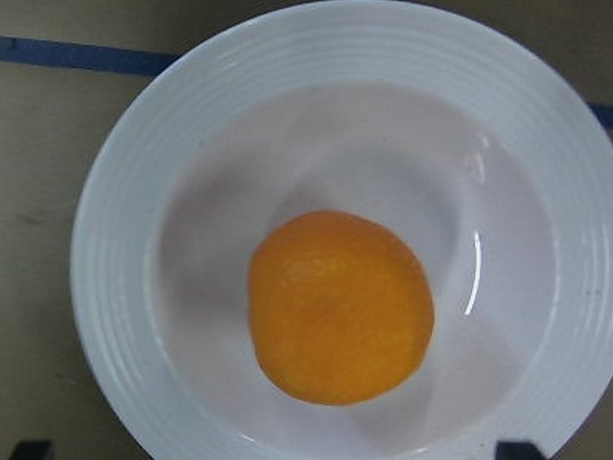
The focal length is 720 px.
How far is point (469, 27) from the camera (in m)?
0.28
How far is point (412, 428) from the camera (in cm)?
34.5
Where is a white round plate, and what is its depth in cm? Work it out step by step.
Position in the image: (400, 115)
Edges: (126, 426), (581, 102)
Apparent size = sqrt((581 - 126)^2 + (426 - 102)^2) = 559 px
Physical size: about 24.1 cm
Distance = focal length * physical size / apparent size = 720 * 24.1 / 559 = 31.0 cm
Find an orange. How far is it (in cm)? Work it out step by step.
Position in the image: (341, 298)
Edges: (249, 307), (432, 307)
Apparent size = 432 - 249 = 183 px
Physical size: about 7.4 cm
Distance = focal length * physical size / apparent size = 720 * 7.4 / 183 = 29.1 cm
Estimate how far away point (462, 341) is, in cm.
34.2
